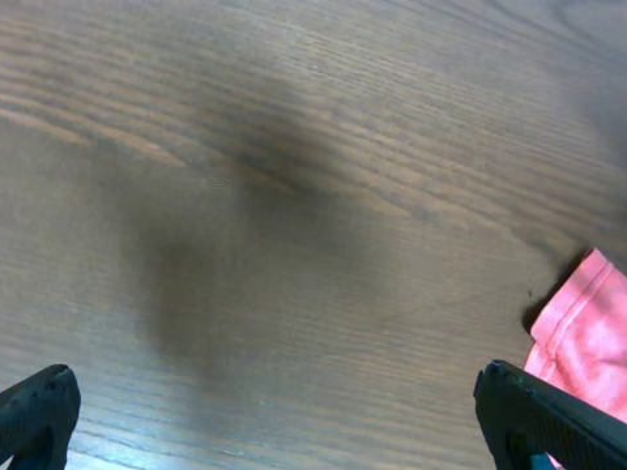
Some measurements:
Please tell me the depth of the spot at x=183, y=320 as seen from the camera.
About 24.7 centimeters

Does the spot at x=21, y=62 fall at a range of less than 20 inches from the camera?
Yes

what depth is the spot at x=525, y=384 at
About 8.3 centimeters

